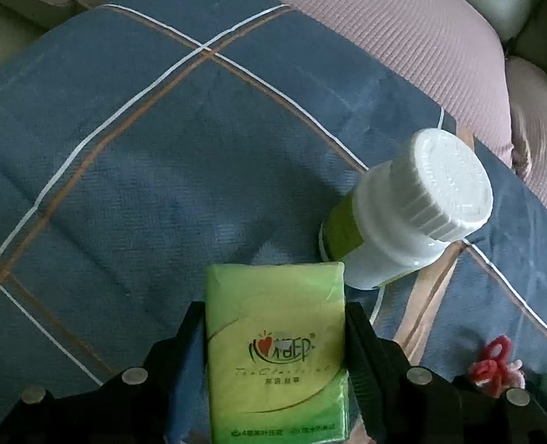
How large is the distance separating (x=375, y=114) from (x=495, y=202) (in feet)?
0.454

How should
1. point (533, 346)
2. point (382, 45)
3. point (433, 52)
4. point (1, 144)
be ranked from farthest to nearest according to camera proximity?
1. point (433, 52)
2. point (382, 45)
3. point (533, 346)
4. point (1, 144)

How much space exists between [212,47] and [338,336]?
0.761 feet

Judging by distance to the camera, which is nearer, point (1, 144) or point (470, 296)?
point (1, 144)

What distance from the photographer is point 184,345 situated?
0.296 feet

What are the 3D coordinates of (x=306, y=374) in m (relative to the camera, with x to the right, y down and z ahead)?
(0.010, 0.047, 0.099)

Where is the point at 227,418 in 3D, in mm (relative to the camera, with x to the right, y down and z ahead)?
(-14, 61, 95)

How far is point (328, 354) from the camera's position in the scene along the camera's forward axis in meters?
0.102

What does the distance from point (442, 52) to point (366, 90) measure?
21.3 cm

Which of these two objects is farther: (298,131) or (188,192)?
(298,131)

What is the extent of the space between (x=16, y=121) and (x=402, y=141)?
0.954 feet

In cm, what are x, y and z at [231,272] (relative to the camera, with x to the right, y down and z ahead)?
(-1.3, 1.6, 10.8)

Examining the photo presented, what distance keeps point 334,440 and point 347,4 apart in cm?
44.3

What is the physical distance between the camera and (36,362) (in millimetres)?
133

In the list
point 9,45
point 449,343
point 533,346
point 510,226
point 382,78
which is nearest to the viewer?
point 449,343

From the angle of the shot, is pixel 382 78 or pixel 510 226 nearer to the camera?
pixel 510 226

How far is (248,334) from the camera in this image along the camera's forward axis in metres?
0.102

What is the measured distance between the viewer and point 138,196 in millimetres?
182

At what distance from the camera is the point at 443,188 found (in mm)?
128

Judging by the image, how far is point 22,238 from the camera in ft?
0.502

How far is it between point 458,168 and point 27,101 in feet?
0.852

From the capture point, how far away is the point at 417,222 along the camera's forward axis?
13.4 cm

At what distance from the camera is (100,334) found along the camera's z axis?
151mm
